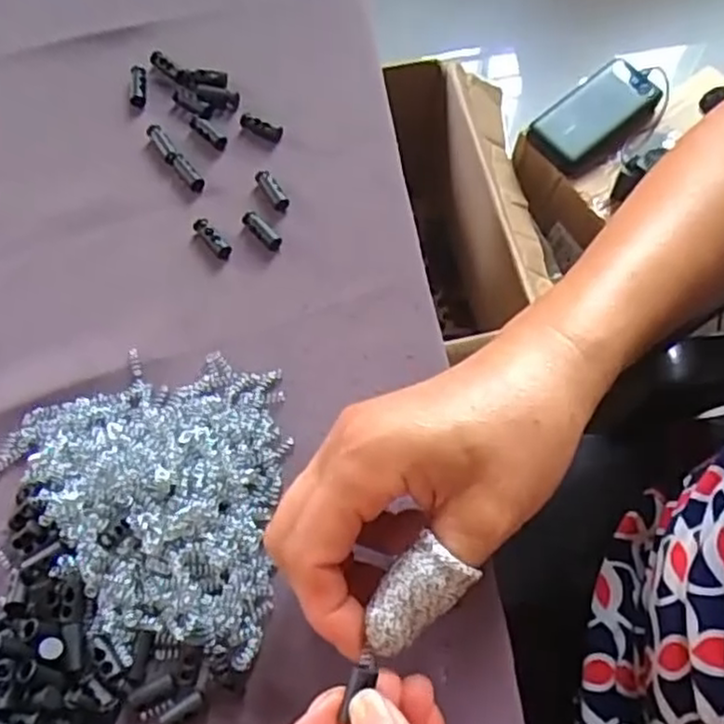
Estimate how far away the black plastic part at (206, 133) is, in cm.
40.5
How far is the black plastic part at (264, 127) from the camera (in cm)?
40.8
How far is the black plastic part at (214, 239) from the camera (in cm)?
38.1
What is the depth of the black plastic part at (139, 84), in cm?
42.1
